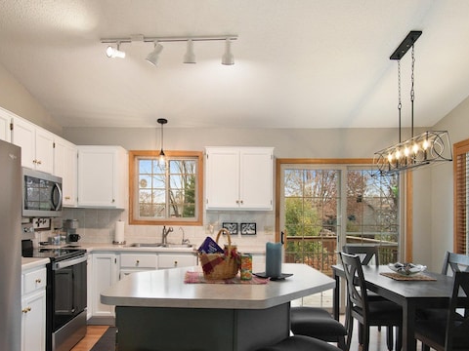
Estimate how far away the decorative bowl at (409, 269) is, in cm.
301.1
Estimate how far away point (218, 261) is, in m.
1.860
